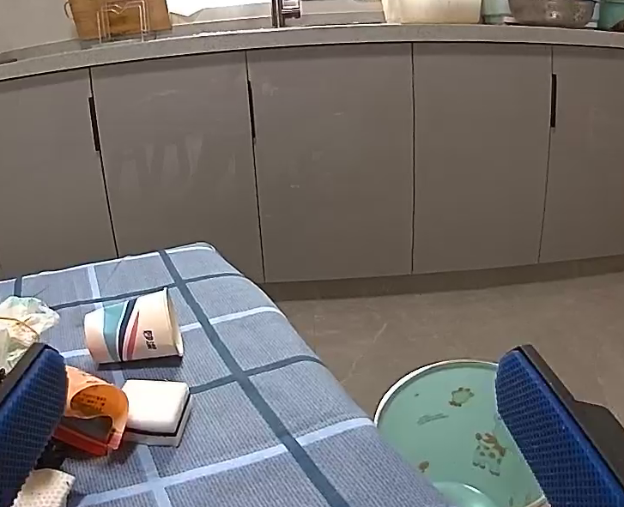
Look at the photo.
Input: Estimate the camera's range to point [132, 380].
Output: Around 42.7 centimetres.
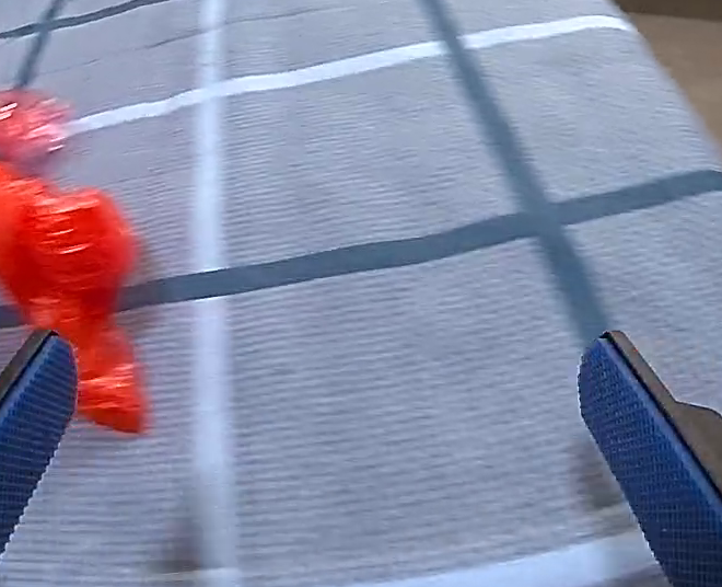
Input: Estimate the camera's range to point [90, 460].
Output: Around 17.5 centimetres.
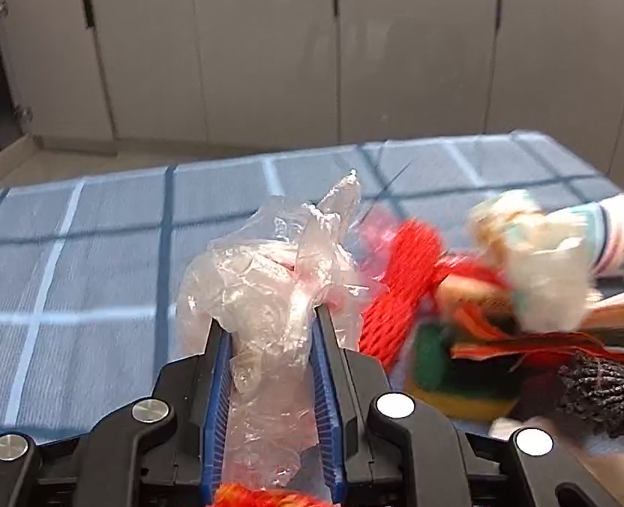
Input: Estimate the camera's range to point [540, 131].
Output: Around 118.1 centimetres.
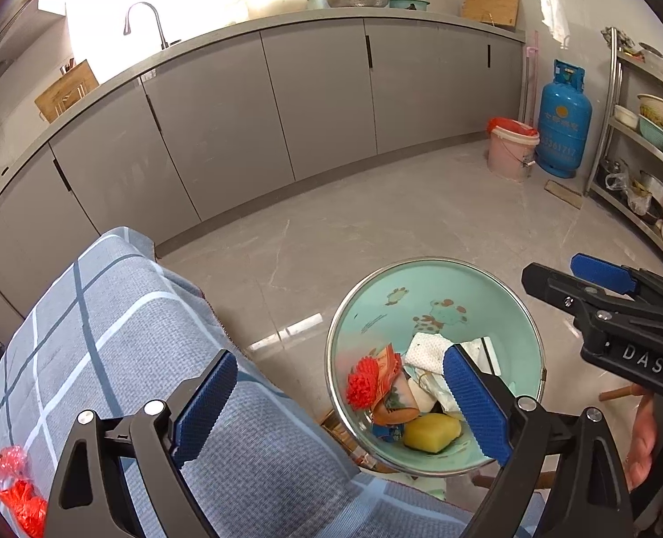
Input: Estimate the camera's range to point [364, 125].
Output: Around 106.6 centimetres.
